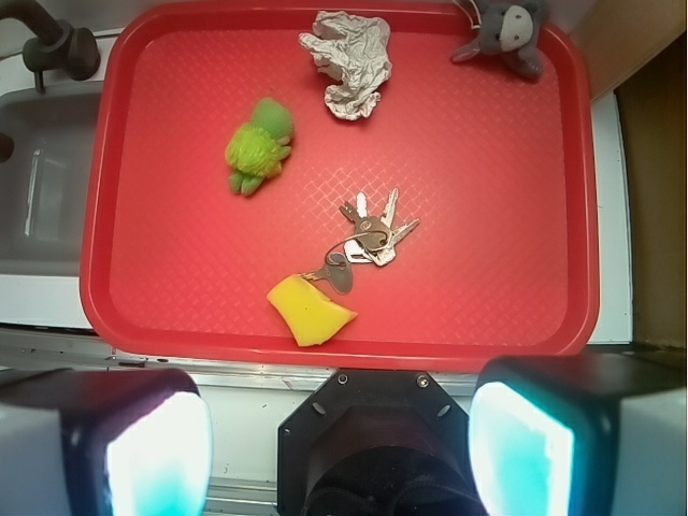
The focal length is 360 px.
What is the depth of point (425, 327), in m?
0.29
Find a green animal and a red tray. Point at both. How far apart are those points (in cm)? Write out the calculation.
Green animal: at (258, 146), depth ~ 28.8 cm
Red tray: at (504, 324), depth ~ 29.0 cm
Offset across the image ~ 25.1 cm
Depth offset = 29.0 - 28.8 = 0.2 cm
Straight-line distance = sqrt(offset across the image**2 + depth offset**2) = sqrt(25.1**2 + 0.2**2) = 25.1 cm
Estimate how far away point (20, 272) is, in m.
0.32
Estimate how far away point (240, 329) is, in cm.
29.5
